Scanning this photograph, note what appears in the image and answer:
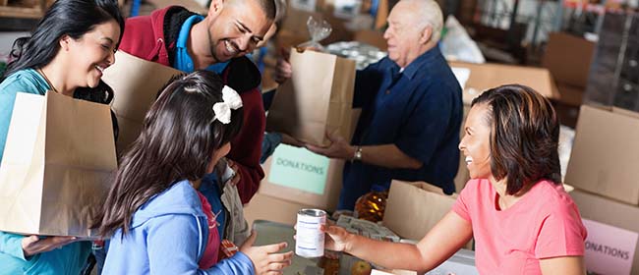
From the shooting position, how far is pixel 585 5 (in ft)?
33.5

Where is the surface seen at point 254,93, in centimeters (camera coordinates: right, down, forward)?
(-20, -13, 274)

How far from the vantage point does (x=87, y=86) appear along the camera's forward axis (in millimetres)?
2314

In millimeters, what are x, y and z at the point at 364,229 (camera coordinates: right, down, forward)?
(136, 279, 2750)

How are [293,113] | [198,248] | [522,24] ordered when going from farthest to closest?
[522,24], [293,113], [198,248]

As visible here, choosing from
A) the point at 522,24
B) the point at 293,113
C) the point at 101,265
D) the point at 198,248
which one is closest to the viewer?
the point at 198,248

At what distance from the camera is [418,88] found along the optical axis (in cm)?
356

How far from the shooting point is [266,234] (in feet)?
9.25

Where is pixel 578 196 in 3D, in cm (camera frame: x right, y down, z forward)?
(105, 24, 367)

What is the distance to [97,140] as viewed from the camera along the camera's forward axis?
2127mm

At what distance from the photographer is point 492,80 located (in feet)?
18.5

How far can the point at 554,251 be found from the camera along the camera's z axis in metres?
2.07

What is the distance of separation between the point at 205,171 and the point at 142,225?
0.64ft

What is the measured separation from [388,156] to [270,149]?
0.61 m

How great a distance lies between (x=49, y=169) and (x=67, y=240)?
178mm

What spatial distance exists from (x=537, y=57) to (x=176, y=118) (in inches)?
300

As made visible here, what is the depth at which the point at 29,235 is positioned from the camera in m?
2.03

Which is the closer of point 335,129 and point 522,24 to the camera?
point 335,129

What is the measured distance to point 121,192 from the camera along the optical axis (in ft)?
6.73

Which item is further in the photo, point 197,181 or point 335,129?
point 335,129

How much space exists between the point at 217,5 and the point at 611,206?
1.88 meters

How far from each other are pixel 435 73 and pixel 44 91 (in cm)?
175

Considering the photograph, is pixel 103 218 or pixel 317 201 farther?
pixel 317 201
